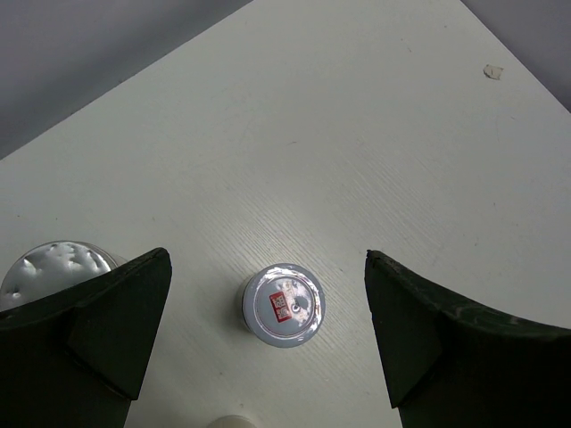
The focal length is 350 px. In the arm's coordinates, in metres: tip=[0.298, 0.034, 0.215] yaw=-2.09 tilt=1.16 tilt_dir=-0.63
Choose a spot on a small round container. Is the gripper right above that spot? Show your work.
Small round container: at (282, 296)
Where the gripper would land: (224, 288)
Offset right in the picture ~ 0.034 m
Offset up in the picture ~ -0.012 m
Picture right, in the arm's axes = (cos(yaw), sin(yaw)) = (cos(-2.09), sin(-2.09)) = (-0.496, -0.868)
Picture up, in the arm's axes = (-sin(yaw), cos(yaw)) = (0.868, -0.496)
Move = offset right * picture right + offset up * picture up = 0.034 * (-0.496, -0.868) + (-0.012) * (0.868, -0.496) = (-0.027, -0.024) m
New position = tip + move = (0.298, 0.034) + (-0.027, -0.024) = (0.271, 0.010) m
Length of the move = sqrt((-0.027)**2 + (-0.024)**2) = 0.036 m
Lined up (within 0.02 m)? 0.036 >= 0.02, so no
